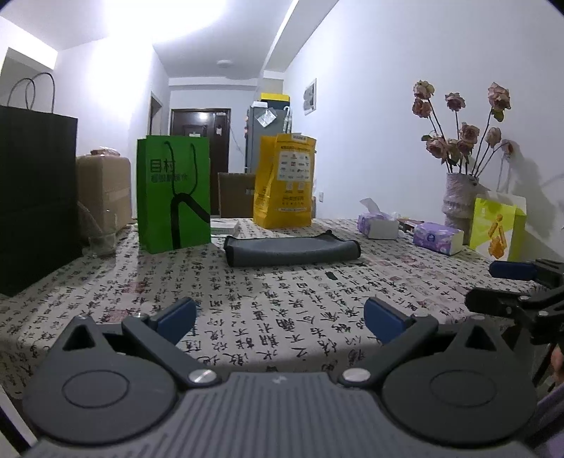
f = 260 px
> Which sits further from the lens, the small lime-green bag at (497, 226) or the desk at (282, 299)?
the small lime-green bag
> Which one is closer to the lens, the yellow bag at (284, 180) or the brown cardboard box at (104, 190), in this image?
the brown cardboard box
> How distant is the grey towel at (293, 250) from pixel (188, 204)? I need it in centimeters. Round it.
27 cm
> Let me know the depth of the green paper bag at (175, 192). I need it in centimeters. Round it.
57 cm
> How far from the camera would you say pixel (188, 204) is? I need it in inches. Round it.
24 in
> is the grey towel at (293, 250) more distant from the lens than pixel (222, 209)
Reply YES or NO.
NO
